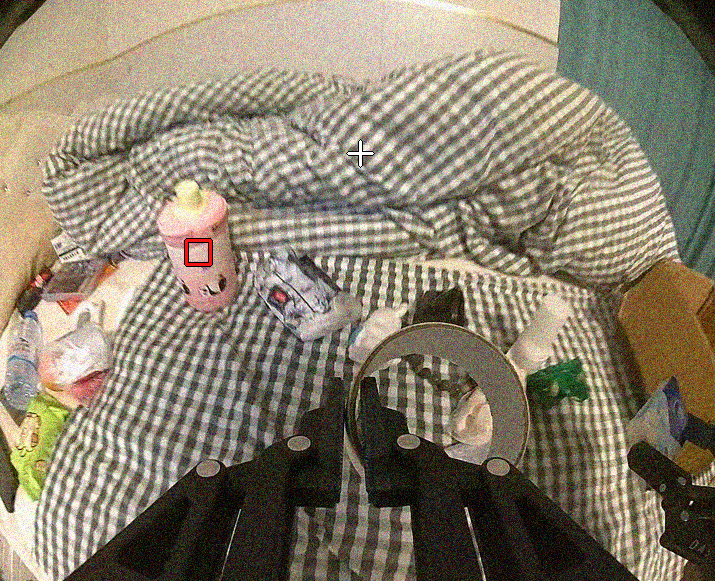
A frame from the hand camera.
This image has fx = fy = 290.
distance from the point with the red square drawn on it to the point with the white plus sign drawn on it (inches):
8.6
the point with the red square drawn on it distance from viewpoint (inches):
11.2
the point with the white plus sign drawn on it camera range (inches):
12.8
